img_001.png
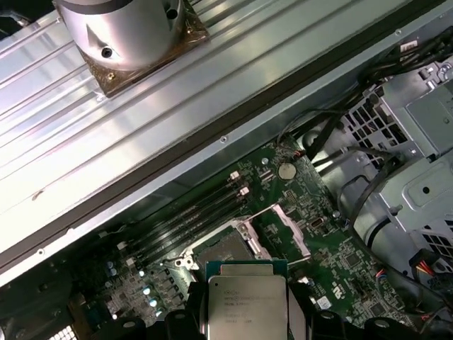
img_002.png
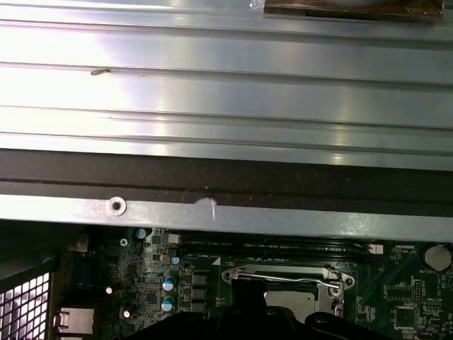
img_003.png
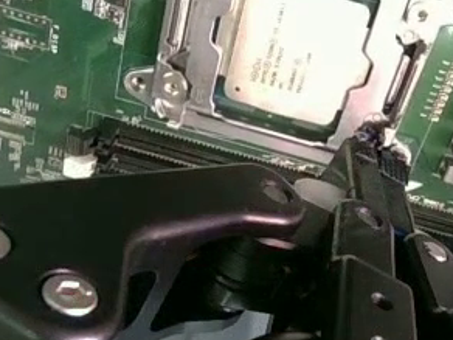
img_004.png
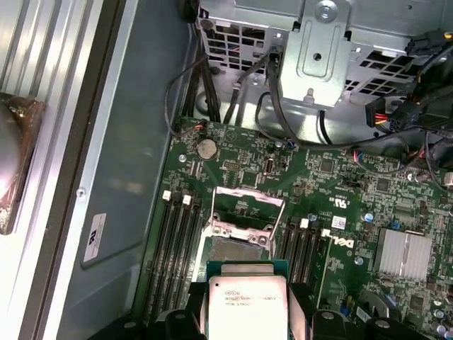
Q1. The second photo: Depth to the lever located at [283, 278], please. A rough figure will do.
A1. 21 centimetres

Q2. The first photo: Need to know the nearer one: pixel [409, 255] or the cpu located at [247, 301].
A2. the cpu located at [247, 301]

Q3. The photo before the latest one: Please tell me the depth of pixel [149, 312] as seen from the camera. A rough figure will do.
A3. 10 centimetres

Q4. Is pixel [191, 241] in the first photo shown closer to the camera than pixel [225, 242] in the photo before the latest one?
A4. no

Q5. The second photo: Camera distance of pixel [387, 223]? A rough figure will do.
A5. 7 centimetres

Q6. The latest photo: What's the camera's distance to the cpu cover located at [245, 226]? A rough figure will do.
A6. 28 centimetres

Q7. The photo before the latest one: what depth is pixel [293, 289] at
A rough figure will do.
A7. 11 centimetres

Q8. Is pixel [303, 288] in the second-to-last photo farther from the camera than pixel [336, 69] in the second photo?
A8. no

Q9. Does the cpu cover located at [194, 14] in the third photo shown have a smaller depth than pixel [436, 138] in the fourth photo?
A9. yes

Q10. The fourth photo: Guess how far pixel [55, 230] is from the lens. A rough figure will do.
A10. 14 centimetres

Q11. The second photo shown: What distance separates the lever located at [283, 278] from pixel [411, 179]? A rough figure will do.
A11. 16 centimetres

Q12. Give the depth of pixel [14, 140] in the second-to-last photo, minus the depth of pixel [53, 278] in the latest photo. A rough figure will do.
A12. 10 centimetres

